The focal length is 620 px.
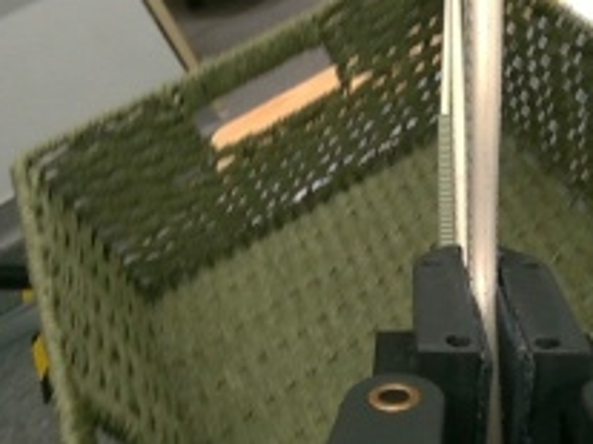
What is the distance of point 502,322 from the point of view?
84 mm

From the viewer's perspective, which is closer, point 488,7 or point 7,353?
point 488,7

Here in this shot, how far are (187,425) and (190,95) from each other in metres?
0.172

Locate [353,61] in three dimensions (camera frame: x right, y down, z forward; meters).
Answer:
(0.034, -0.091, 0.360)

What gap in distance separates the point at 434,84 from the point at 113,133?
19.0 centimetres

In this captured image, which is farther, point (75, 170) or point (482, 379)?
point (75, 170)

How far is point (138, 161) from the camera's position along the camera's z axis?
352 millimetres

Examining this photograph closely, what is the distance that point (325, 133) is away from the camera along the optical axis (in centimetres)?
38.3

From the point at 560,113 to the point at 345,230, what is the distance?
0.470 ft

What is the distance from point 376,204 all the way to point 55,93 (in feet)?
3.943

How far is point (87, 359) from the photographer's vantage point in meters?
0.263

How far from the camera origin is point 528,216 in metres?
0.343

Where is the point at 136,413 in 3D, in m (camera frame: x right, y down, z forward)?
(-0.068, 0.083, 0.279)

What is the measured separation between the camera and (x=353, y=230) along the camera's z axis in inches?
14.98

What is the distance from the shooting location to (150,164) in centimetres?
35.6

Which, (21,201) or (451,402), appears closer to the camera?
(451,402)

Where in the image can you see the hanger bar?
(471,93)

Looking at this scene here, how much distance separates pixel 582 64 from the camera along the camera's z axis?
27.1 centimetres
